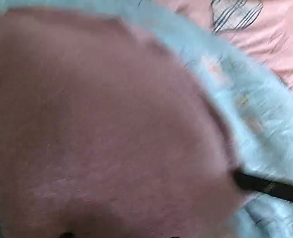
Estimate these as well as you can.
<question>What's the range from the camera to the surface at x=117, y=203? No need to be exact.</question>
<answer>0.11m</answer>
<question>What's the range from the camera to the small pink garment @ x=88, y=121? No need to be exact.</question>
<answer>0.13m</answer>
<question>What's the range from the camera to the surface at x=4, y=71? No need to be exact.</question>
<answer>0.13m</answer>
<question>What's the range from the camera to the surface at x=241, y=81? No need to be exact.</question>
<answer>0.51m</answer>
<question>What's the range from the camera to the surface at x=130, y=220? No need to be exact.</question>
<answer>0.11m</answer>
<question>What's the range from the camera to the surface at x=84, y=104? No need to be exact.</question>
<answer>0.13m</answer>
